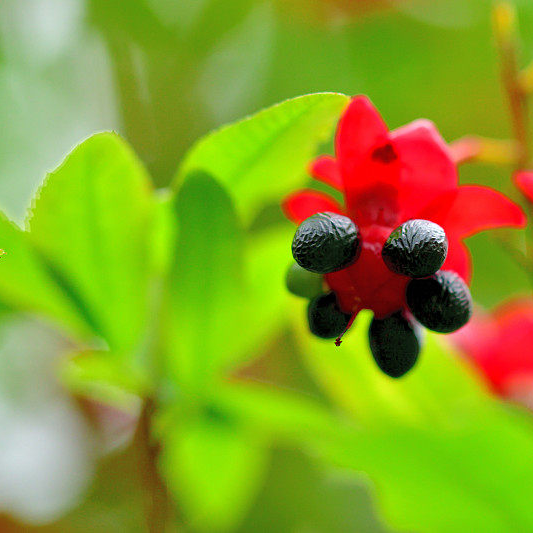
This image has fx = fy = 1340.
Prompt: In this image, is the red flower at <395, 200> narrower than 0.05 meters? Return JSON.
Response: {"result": true}

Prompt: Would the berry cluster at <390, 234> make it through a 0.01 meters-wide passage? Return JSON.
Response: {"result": false}

